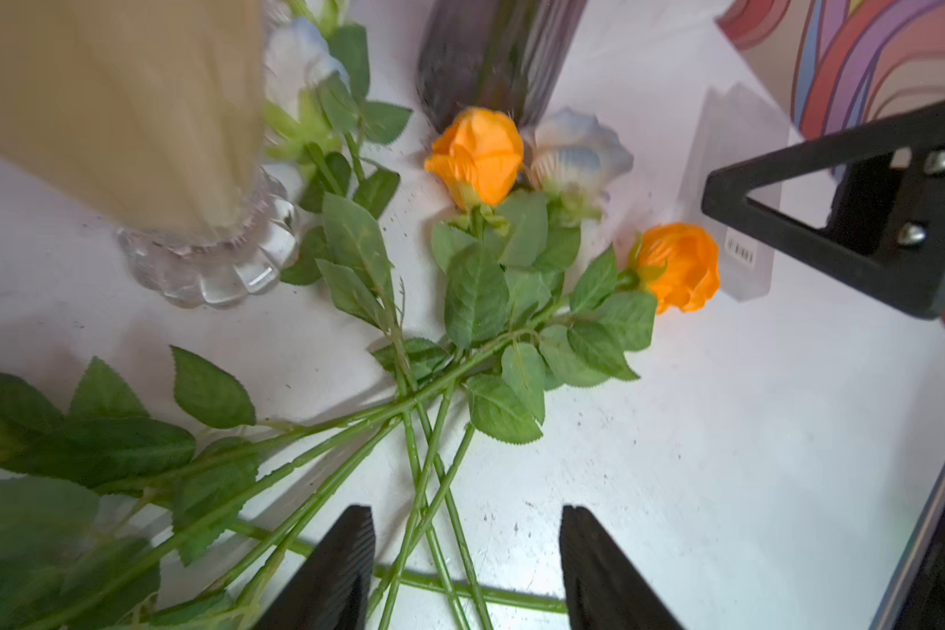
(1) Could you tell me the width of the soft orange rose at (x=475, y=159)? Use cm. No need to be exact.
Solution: Approximately 5 cm.
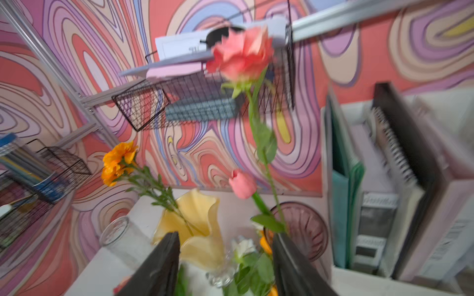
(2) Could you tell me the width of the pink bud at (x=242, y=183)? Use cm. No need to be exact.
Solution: Approximately 4 cm.
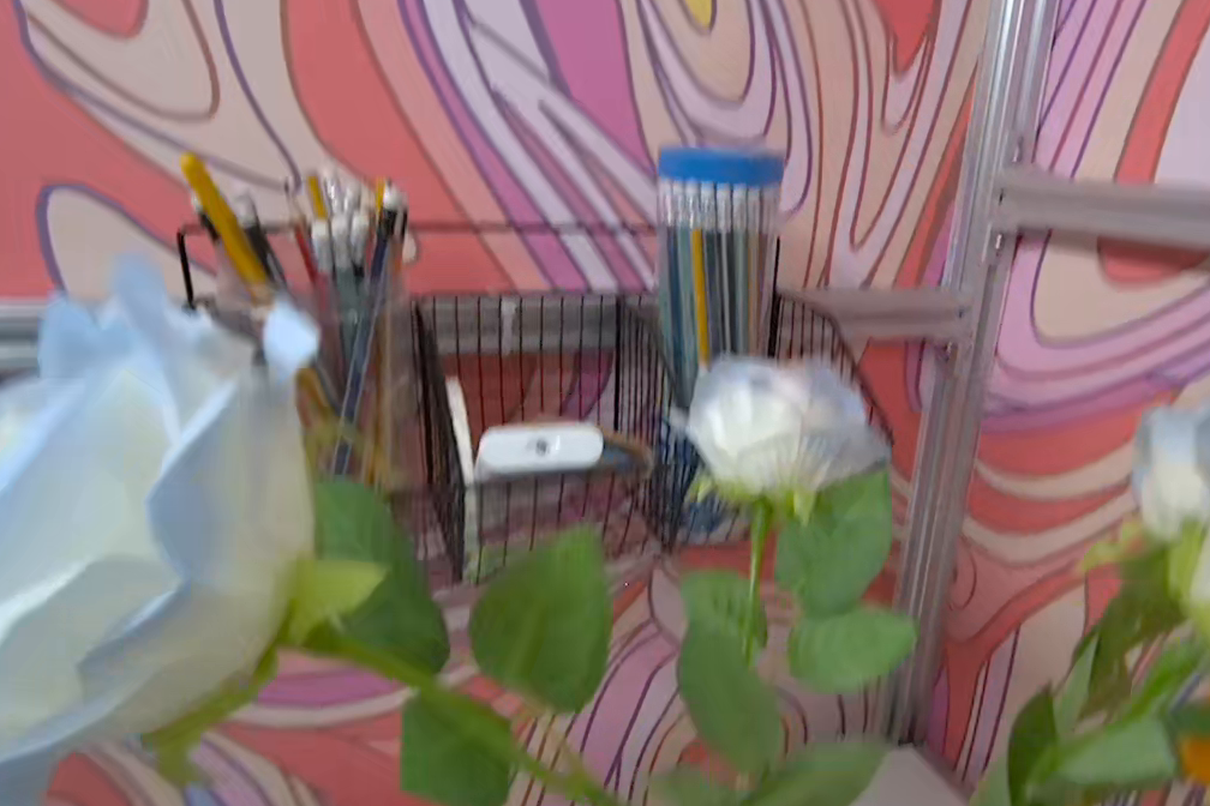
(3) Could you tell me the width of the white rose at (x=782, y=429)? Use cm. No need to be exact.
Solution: Approximately 5 cm.
